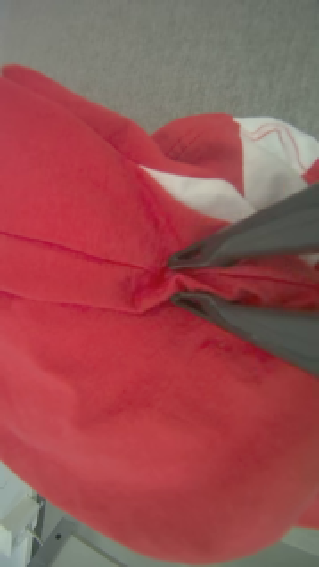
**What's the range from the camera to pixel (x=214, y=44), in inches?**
4.5 inches

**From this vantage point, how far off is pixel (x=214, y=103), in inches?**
4.5 inches

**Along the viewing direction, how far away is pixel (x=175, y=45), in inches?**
4.8 inches

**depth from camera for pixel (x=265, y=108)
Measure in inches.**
4.2 inches

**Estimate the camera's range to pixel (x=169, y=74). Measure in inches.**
4.8 inches

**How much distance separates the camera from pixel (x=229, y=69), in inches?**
4.4 inches

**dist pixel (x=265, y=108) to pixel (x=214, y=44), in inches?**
2.0 inches

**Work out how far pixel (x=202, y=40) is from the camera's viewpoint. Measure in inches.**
4.6 inches

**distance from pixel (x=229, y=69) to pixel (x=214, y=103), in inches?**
0.8 inches

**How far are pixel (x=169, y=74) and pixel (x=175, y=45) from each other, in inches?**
0.7 inches

